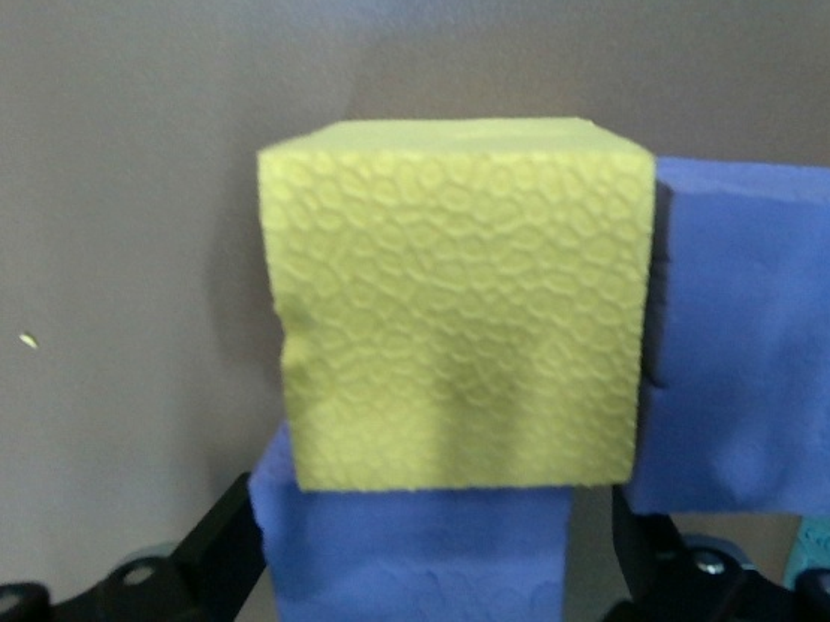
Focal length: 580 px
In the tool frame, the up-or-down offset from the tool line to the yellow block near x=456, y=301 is 63 millimetres up.
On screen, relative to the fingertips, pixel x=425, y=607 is lower.
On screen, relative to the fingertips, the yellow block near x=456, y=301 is higher.
